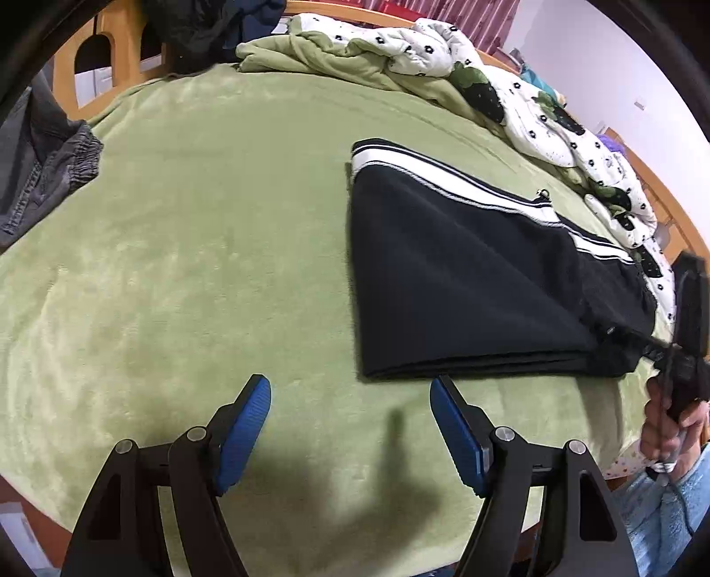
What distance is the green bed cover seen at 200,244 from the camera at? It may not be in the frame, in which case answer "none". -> The camera is 17.4 cm from the green bed cover seen at 200,244.
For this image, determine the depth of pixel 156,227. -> Approximately 17.3 cm.
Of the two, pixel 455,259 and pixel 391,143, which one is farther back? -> Pixel 391,143 lies farther out.
